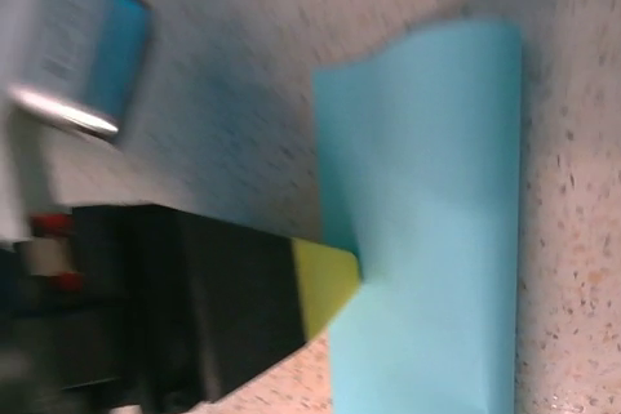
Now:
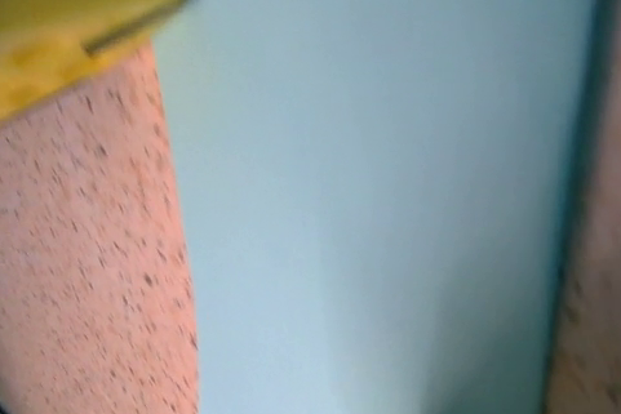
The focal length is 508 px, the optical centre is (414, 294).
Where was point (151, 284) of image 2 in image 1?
out of view
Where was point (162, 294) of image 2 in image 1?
out of view
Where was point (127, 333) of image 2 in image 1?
out of view
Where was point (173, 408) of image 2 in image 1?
out of view
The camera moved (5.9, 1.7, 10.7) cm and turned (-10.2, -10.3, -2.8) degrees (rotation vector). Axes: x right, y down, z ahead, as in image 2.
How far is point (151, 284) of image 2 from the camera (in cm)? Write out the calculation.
Match in image 1: out of view, so can't triangulate
Estimated depth: about 14.4 cm
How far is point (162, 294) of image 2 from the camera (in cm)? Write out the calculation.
Match in image 1: out of view, so can't triangulate
Estimated depth: about 14.2 cm
